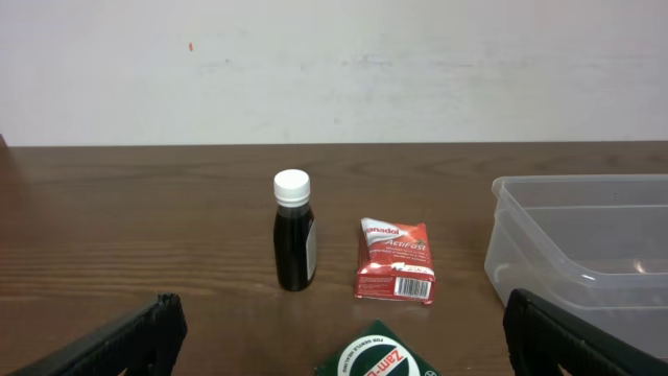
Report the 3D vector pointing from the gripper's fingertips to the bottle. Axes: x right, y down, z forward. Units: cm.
(-3.3, -0.8, 18.8)

